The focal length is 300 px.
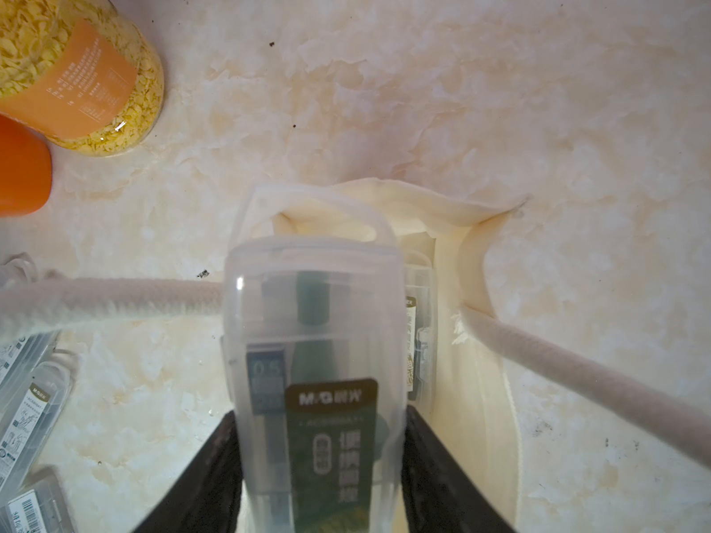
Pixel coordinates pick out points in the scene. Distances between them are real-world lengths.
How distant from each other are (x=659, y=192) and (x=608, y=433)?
0.200m

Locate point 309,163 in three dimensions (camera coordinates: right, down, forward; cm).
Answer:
(-4.8, -9.7, 29.6)

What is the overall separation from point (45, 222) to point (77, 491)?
264 millimetres

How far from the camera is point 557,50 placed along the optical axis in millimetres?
302

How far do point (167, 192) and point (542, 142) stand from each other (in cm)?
37.3

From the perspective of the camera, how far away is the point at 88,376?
283 mm

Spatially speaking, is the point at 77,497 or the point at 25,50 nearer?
the point at 25,50

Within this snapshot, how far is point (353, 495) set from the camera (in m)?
0.081

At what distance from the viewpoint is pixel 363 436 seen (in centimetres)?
7.8

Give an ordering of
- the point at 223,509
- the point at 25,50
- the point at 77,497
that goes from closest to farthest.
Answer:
the point at 223,509
the point at 25,50
the point at 77,497

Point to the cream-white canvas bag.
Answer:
[450,208]

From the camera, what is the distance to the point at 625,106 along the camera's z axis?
299mm

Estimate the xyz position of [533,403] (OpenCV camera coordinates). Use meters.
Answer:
(0.153, 0.112, 0.285)

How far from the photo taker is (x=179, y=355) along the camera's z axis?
0.935ft

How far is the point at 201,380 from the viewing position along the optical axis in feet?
0.931

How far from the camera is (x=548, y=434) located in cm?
28.4

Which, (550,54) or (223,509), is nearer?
(223,509)

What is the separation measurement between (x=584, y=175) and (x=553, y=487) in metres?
0.257
